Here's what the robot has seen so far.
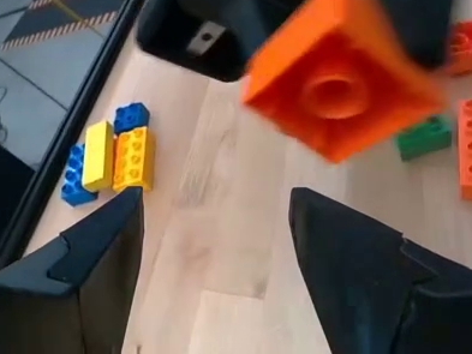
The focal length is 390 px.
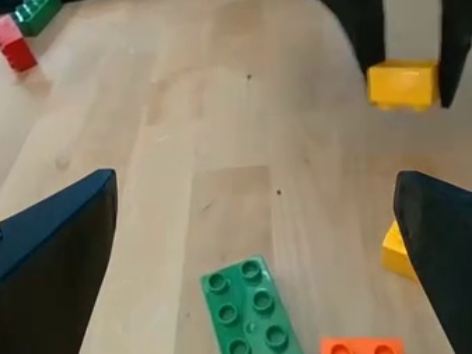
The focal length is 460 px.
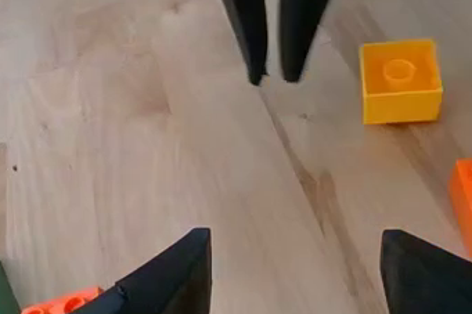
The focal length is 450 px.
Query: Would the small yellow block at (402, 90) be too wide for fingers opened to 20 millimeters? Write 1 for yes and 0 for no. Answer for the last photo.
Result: 1
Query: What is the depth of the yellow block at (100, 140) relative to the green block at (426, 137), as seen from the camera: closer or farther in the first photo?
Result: Farther
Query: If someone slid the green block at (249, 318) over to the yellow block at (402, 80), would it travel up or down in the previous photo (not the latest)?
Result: Up
